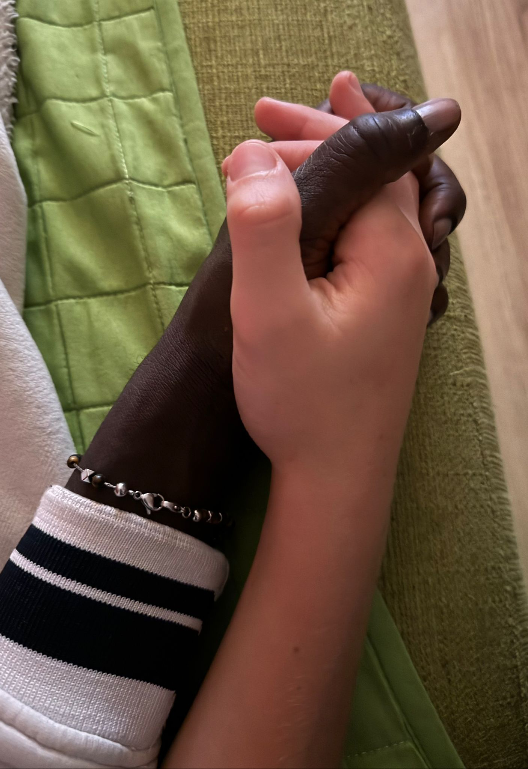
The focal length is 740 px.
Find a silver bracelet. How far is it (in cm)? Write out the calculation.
Position in the image: (145, 498)
Endpoints: (66, 463), (225, 523)
Apparent span = √((225 - 66)² + (523 - 463)²) = 170 px
True span ≈ 6.2 cm
Depth = focal length × true span / apparent span = 740 × 6.2 / 170 = 27.0 cm
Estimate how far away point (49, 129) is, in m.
0.363
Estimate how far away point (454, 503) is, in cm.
32.3
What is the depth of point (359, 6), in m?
0.394
